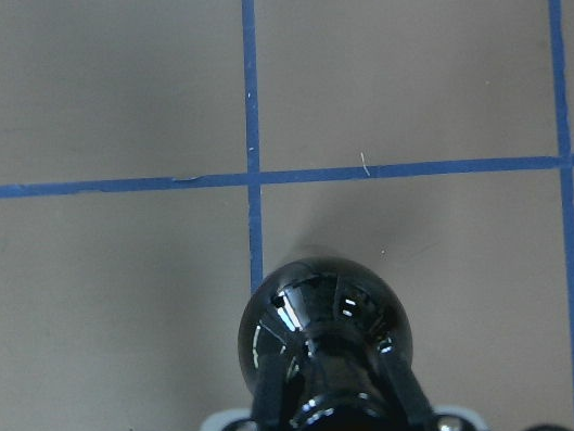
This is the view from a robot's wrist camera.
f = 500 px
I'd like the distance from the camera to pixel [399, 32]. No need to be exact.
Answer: about 39 cm
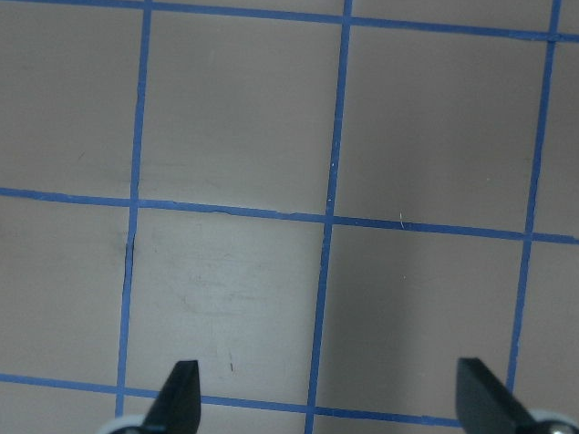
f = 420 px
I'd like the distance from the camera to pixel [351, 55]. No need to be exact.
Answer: about 50 cm
